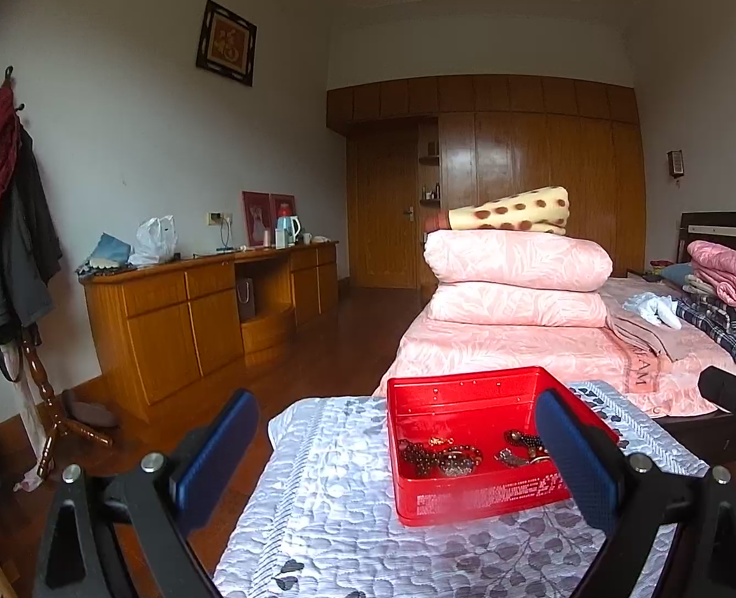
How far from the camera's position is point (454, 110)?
3.196m

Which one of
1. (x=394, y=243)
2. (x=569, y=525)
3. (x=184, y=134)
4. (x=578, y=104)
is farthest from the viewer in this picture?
(x=394, y=243)

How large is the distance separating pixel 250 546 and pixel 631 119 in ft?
14.199

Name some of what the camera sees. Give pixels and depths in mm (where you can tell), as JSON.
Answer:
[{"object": "wooden sideboard", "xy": [203, 312], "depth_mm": 1636}, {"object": "quilted grey-and-white leaf-patterned cloth", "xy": [373, 569], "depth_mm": 230}, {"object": "open red tin box", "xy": [472, 497], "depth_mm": 271}, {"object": "coat rack", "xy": [41, 380]}]

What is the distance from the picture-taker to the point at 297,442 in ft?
1.432

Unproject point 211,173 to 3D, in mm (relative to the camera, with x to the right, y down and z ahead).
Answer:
(-1164, -909, 2166)

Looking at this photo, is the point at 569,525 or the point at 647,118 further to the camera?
the point at 647,118

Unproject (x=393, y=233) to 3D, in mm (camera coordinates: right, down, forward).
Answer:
(314, -826, 4177)

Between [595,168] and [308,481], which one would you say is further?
[595,168]

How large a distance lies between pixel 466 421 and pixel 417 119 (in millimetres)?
3797

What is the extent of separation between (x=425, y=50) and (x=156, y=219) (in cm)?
348.3

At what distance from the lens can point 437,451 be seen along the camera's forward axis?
1.315 ft

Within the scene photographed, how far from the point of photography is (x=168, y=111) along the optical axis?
1677 millimetres

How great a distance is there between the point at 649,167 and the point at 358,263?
12.388 feet

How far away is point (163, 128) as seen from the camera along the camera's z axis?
167.5 cm

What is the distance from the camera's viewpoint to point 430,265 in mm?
1142

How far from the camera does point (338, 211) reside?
4.198 metres

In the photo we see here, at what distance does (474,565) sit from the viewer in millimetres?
220
